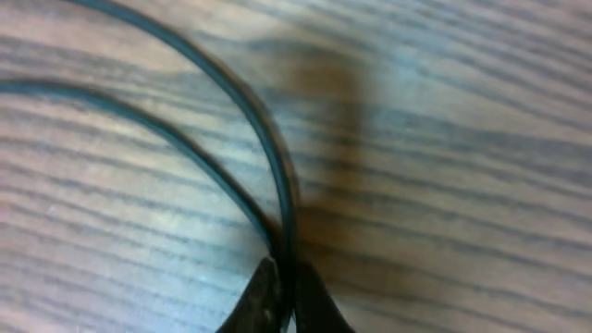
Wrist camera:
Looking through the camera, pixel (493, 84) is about eight centimetres away.
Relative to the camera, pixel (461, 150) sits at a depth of nine centimetres.
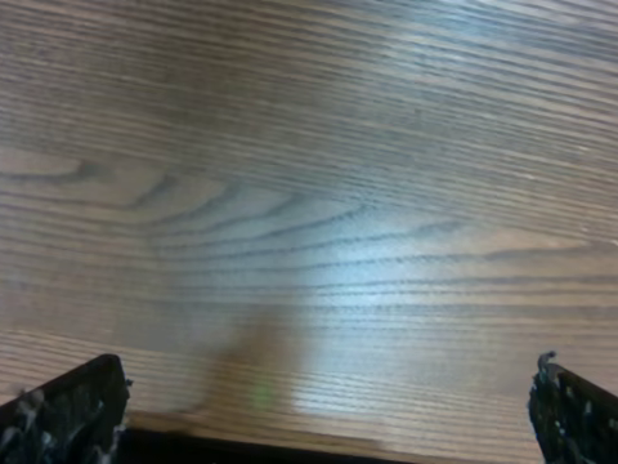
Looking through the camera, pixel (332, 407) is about twenty-eight centimetres away.
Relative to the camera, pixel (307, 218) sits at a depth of twenty-one centimetres.
